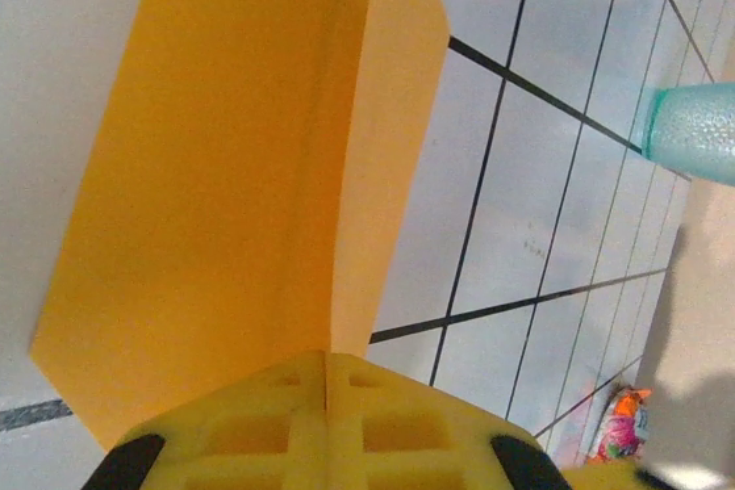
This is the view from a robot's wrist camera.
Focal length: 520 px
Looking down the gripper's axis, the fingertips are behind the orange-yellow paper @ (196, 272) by 2.5 centimeters.
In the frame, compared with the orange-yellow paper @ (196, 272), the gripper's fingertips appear lower.
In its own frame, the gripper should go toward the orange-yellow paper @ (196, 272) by 2.7 centimeters to the left and 0.6 centimeters up.
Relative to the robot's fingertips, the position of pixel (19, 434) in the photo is lower.
